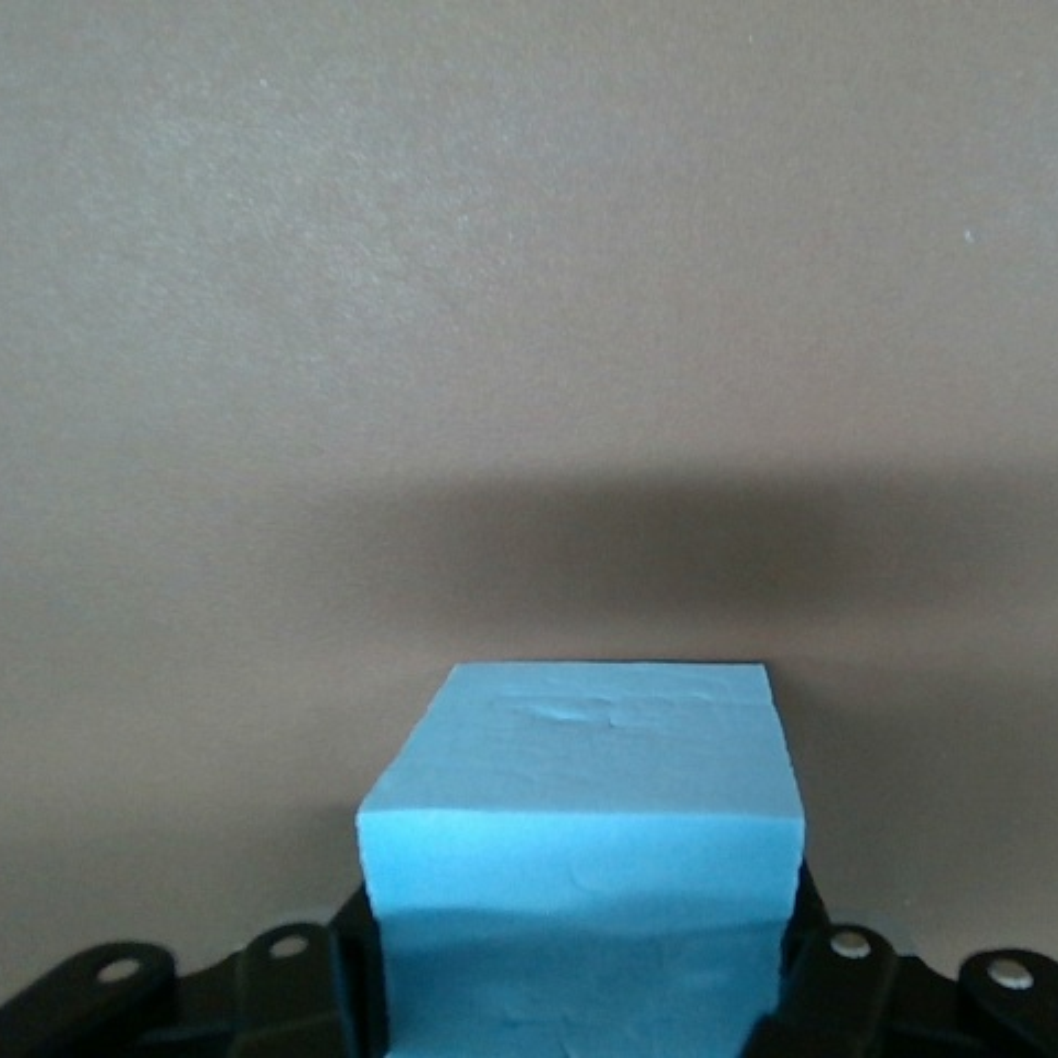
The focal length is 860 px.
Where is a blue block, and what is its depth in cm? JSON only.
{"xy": [580, 836], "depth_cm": 11.3}
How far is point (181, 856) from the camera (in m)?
0.167
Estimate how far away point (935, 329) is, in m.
0.160
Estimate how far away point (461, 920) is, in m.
0.115
